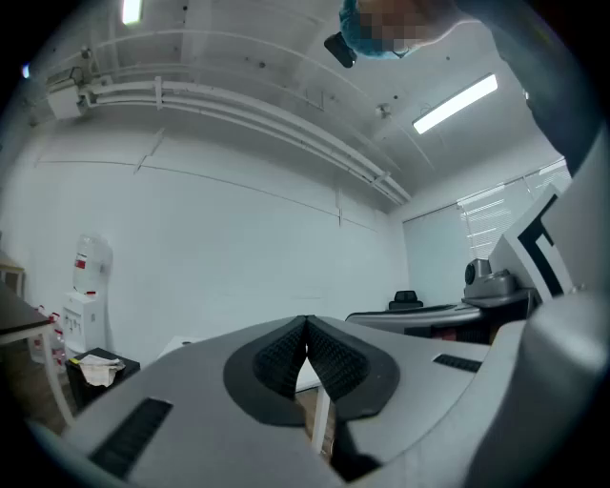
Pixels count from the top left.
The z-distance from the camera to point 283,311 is 132 cm.
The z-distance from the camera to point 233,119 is 112 cm.
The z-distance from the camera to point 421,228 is 209 cm.
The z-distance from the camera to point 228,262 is 119 cm.
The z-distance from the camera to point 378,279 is 211 cm.
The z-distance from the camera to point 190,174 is 114 cm.
